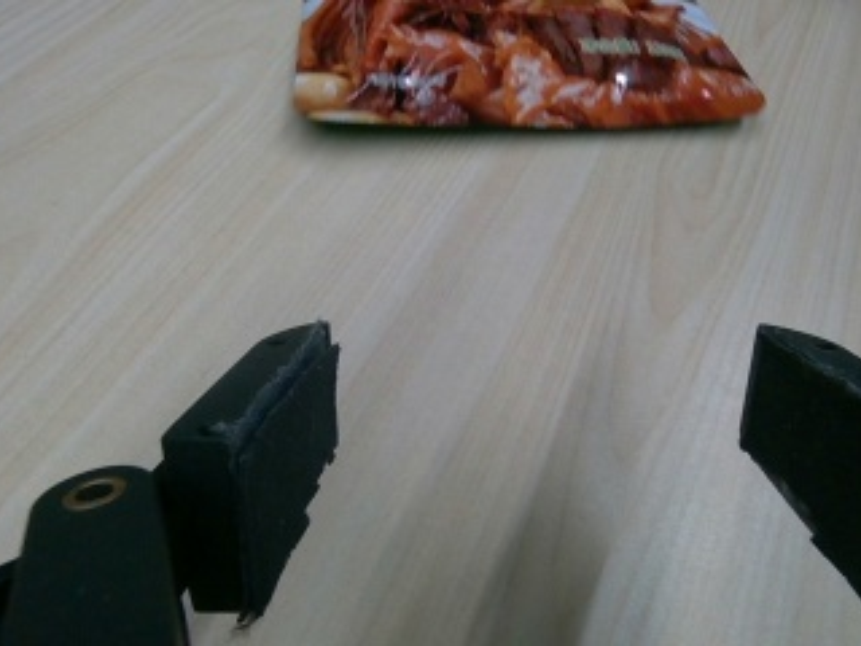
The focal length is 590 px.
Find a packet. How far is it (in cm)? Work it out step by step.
Pixel: (515, 63)
Edges: (297, 64), (741, 64)
Size in the image = 741 - 297 = 444 px
Real size ≈ 15.4 cm
Distance from the camera = focal length · real size / size in the image = 590 · 15.4 / 444 = 20.5 cm
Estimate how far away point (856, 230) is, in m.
0.191
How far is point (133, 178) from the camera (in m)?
0.173
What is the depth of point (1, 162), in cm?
17.2
